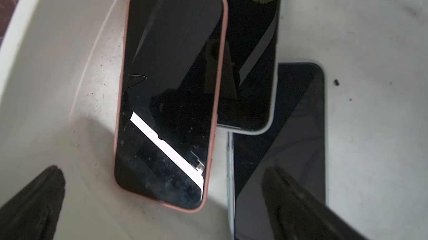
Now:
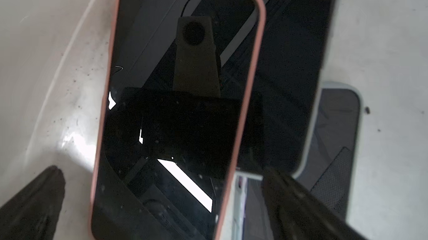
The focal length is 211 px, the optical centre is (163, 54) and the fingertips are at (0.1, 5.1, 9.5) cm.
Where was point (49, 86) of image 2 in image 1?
[84, 67]
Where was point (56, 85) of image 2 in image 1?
[89, 67]
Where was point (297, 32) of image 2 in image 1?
[255, 18]
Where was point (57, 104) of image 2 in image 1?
[89, 81]
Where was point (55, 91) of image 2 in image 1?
[88, 72]
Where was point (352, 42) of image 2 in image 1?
[315, 26]
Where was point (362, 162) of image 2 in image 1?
[337, 128]
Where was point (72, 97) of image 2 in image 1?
[100, 77]
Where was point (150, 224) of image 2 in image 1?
[157, 168]
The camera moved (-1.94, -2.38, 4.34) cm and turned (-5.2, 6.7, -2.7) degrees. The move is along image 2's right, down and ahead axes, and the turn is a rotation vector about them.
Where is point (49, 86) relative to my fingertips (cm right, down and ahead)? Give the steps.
Same point in image 1: (84, 67)
Lens distortion: small
With the camera's turn undone = (84, 67) rotated by (5.2, -6.7, 2.7) degrees = (54, 43)
Disparity in y = 43 - 86 = -43 px
Pixels from centre = 43 - 54 = -11 px
Depth = (focal length * move down - pixels from centre * move ahead) / disparity = (211 * (-2.38) - (-11) * 4.34) / (-43) = (-502.18 - (-47.74)) / (-43) = -454.44 / (-43) = 10.6 cm
Right of the camera = (x - centre x) * depth / focal length = (49 - 163) * 10.6 / 211 = -5.7 cm
Down from the camera = (y - centre y) * depth / focal length = (86 - 54) * 10.6 / 211 = 1.6 cm
From the fingertips = (right, down, depth) - fingertips = (-5.7, 1.6, 10.6) - (0.1, 5.1, 9.5) = (-5.8, -3.5, 1.1) cm
If I closed now, would that point be between the fingertips? no
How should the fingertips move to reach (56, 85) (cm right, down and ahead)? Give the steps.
Same point in image 1: (89, 67)
Lens distortion: small
With the camera's turn undone = (89, 67) rotated by (5.2, -6.7, 2.7) degrees = (60, 44)
Disparity in y = 44 - 85 = -41 px
Pixels from centre = 44 - 54 = -10 px
Depth = (focal length * move down - pixels from centre * move ahead) / disparity = (211 * (-2.38) - (-10) * 4.34) / (-41) = (-502.18 - (-43.4)) / (-41) = -458.78 / (-41) = 11.2 cm
Right of the camera ~ -5.6 cm
Down from the camera ~ 1.5 cm
From the fingertips = (right, down, depth) - fingertips = (-5.6, 1.5, 11.2) - (0.1, 5.1, 9.5) = (-5.7, -3.6, 1.7) cm
If I closed now, would that point be between the fingertips? no
